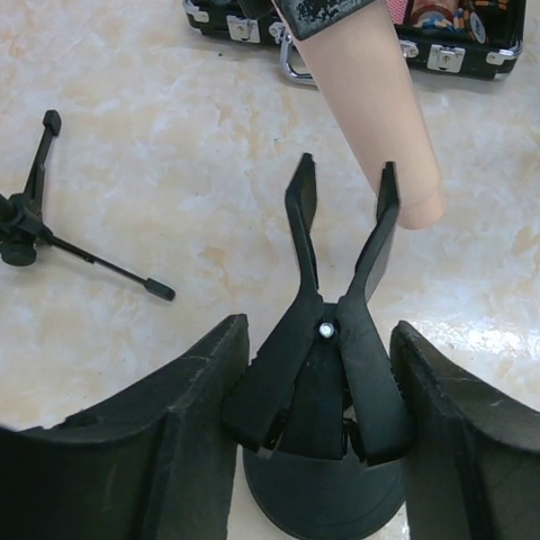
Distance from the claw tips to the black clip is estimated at 3.8 cm.
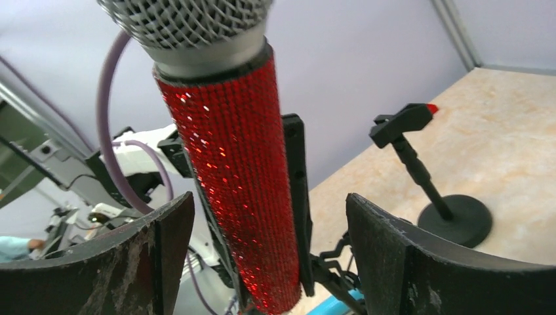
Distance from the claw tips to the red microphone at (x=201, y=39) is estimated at 9.3 cm.
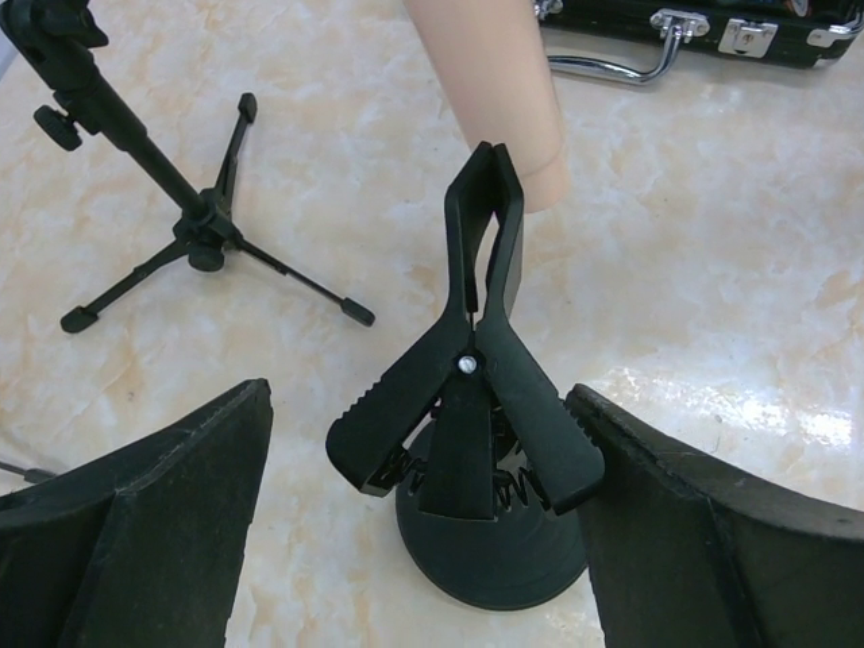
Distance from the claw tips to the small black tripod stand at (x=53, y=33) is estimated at 21.5 cm.
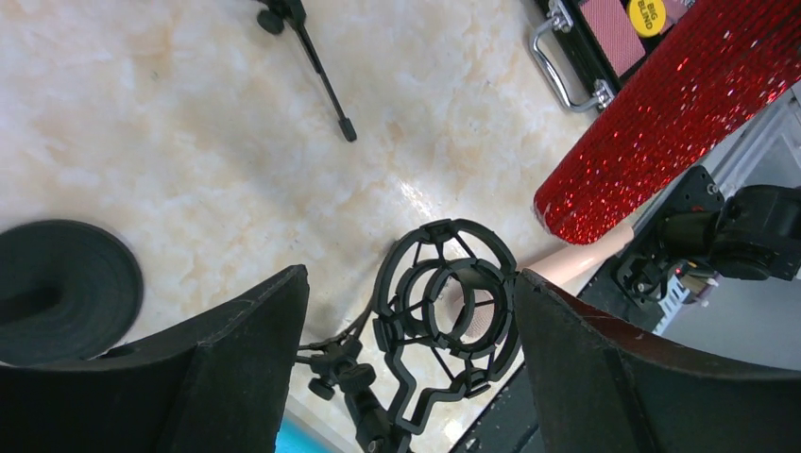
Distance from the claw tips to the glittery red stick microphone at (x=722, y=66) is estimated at 11.6 cm.
